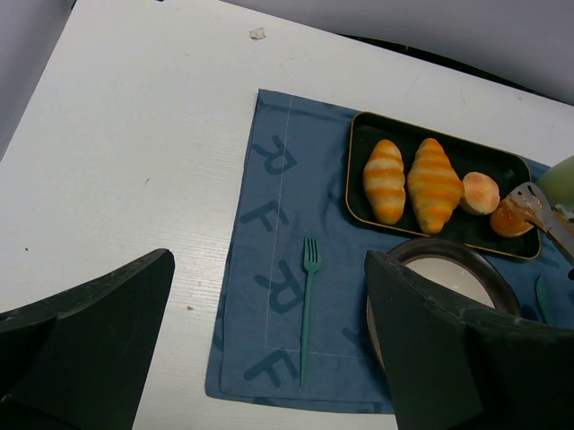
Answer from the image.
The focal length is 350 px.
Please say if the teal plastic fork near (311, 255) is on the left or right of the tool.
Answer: right
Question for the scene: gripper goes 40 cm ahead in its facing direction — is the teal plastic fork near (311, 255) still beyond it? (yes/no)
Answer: no
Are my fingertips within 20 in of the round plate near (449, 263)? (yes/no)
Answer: yes
